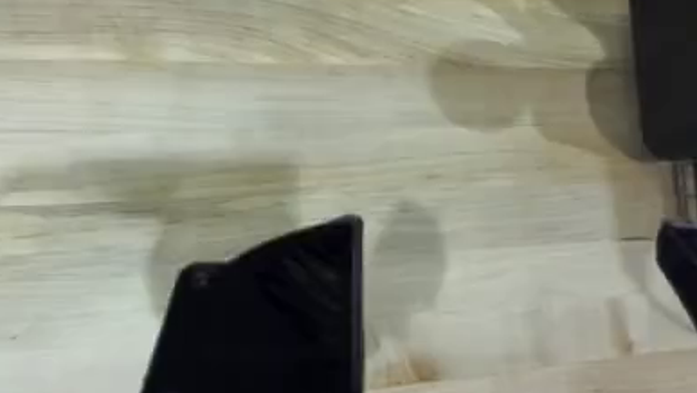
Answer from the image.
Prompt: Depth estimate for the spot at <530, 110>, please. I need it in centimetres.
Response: 50.8

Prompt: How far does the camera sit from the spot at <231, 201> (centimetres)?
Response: 44.2

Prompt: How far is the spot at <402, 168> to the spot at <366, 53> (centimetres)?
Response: 8.8

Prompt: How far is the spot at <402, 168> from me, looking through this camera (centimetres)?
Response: 47.5

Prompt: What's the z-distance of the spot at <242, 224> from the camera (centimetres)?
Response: 44.2

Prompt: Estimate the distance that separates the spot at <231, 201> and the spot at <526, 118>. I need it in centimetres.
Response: 23.5

